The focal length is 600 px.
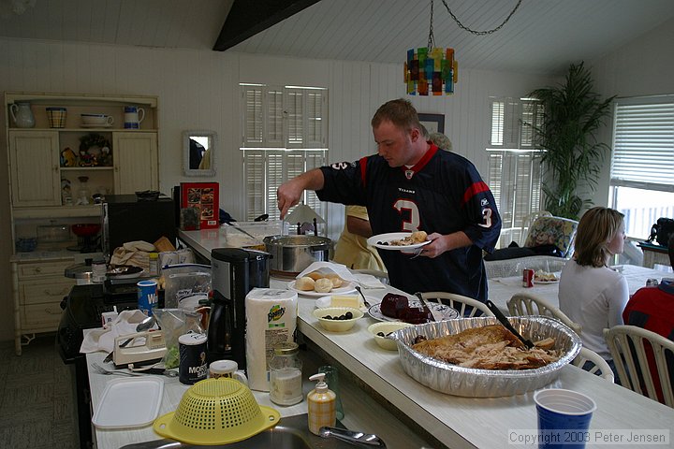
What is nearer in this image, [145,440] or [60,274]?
[145,440]

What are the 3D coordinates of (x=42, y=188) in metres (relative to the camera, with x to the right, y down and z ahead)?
(-2.34, -0.29, 4.76)

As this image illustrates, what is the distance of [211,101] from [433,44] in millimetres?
2226

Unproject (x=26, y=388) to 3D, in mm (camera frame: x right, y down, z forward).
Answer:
(-2172, 1150, 4191)

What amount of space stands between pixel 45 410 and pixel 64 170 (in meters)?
2.03

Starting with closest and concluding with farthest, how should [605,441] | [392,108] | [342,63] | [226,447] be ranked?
[605,441] → [226,447] → [392,108] → [342,63]

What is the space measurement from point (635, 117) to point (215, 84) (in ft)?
15.1

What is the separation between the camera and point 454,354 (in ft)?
4.27

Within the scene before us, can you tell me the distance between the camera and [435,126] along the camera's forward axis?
652cm

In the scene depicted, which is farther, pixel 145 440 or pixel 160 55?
pixel 160 55

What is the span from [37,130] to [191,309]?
3217mm

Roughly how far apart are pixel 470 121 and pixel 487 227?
4.55 metres

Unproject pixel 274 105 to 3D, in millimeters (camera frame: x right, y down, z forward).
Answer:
(-601, -1152, 5781)

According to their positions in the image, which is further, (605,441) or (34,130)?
(34,130)

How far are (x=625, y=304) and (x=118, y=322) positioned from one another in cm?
223

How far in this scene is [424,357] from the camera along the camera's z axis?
1259 mm

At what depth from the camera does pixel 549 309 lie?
105 inches

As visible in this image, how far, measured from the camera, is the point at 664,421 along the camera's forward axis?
3.67 ft

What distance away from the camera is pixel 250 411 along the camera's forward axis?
1.53 meters

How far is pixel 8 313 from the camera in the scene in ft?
16.6

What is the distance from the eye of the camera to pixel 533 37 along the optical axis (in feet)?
20.5

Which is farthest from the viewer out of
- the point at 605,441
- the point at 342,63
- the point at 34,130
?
the point at 342,63

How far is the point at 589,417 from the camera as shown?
3.12 feet
